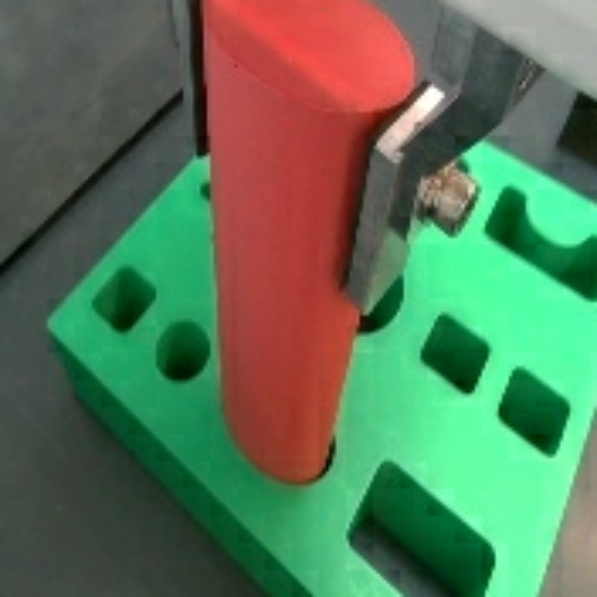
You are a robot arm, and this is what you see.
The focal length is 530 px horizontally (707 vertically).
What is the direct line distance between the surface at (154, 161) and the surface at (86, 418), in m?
0.160 metres or so.

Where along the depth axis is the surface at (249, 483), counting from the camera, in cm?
I'd say 22.5 centimetres.

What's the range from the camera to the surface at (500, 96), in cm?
Estimated at 9.7 centimetres.

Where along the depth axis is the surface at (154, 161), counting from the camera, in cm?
The depth is 38.4 centimetres.

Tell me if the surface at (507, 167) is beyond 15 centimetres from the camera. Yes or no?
yes

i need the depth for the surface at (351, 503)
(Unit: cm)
That's 22.4 centimetres.

